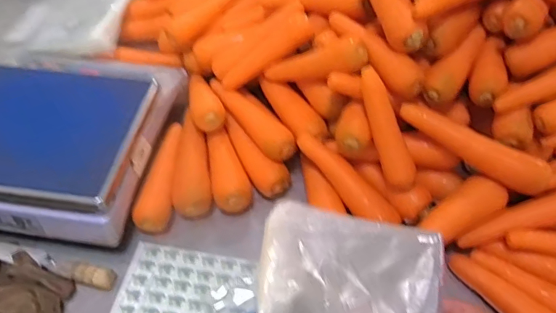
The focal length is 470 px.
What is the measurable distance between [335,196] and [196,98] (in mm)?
251

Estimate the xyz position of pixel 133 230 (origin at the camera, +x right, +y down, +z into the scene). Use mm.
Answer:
(-196, 101, 643)

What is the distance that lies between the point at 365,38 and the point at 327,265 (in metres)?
0.310

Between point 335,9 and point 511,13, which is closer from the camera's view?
point 511,13

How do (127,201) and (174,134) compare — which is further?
(174,134)

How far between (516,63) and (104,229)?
1.862ft

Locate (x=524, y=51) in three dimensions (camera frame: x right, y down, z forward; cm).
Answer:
(32.1, -13.6, 59.0)

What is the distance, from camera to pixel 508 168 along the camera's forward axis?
0.569 meters

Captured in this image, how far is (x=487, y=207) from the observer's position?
1.983ft

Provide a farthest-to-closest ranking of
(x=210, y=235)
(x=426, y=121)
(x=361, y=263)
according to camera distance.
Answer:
1. (x=210, y=235)
2. (x=426, y=121)
3. (x=361, y=263)

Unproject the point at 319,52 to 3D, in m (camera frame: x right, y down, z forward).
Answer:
(0.057, -0.139, 0.627)

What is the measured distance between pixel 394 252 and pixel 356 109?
0.641ft

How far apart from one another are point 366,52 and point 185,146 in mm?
289

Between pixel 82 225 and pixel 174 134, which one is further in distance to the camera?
pixel 174 134

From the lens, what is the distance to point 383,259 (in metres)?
0.508

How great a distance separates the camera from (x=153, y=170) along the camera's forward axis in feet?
2.196

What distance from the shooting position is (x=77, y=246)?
637mm

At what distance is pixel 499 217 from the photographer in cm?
59.9

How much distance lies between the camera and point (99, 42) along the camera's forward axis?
30.65 inches

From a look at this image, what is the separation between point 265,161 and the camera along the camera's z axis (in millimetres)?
660

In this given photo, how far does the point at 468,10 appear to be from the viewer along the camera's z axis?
610 millimetres

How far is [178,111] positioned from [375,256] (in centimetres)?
39.2

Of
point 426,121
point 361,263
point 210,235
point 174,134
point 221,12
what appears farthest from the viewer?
point 221,12
